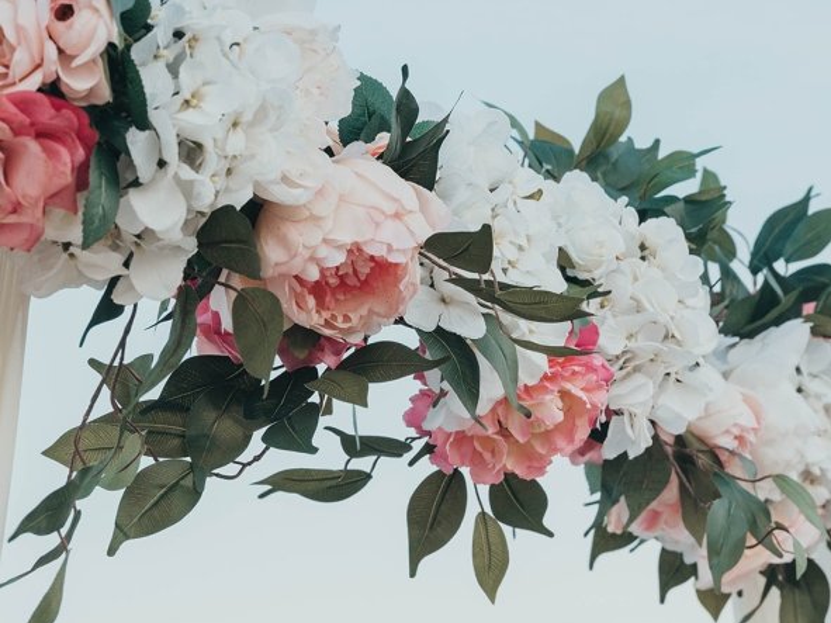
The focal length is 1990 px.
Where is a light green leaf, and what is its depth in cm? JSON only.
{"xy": [490, 554], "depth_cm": 106.7}
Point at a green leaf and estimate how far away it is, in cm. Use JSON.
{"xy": [317, 484], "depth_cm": 103.1}
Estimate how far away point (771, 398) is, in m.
1.227
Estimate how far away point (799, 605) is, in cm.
129.6
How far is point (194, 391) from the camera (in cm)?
97.6
